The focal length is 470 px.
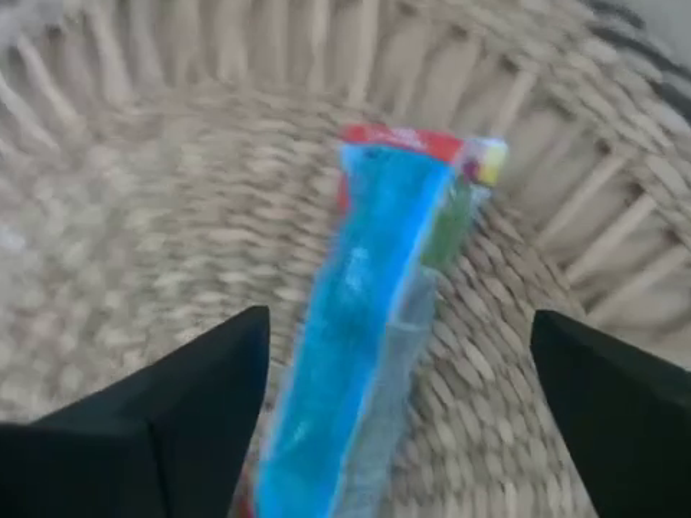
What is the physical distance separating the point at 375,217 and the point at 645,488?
7.7cm

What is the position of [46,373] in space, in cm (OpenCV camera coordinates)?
(-9.8, 3.7, 15.6)

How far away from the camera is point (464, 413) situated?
0.440ft

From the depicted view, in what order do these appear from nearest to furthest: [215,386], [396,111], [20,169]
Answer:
[215,386]
[396,111]
[20,169]

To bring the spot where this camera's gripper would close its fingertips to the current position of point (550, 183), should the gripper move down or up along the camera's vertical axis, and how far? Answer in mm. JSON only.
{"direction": "up", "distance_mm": 40}

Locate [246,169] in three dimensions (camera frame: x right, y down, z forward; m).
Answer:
(-0.030, -0.028, 0.146)

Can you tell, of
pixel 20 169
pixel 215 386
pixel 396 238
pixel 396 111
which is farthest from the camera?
pixel 20 169

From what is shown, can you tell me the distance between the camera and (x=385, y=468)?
13.3 cm

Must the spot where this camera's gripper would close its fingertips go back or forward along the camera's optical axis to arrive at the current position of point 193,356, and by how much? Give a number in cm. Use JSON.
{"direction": "back", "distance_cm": 3.1}

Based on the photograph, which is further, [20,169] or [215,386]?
[20,169]

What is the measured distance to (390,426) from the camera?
0.423 ft

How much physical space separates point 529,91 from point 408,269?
0.06m

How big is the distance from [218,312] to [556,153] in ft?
0.37

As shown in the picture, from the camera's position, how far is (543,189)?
0.13 m

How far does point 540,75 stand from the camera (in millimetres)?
130

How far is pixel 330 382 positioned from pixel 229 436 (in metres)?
0.04

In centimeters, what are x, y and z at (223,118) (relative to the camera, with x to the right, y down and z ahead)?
(-3.8, -4.4, 14.7)

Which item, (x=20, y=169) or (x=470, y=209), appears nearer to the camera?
(x=470, y=209)

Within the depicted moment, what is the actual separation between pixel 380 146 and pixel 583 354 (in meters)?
0.07

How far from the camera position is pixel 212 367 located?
73 millimetres

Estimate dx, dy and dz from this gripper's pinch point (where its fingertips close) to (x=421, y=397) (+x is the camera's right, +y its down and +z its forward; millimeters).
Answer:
(7, 23, 29)

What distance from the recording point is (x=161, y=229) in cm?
15.1

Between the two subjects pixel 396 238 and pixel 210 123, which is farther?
pixel 210 123

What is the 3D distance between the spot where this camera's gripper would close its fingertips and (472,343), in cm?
3.4

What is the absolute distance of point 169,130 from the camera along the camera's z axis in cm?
15.1

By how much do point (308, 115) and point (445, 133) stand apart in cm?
4.2

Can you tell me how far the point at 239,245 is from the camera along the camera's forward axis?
0.15 meters
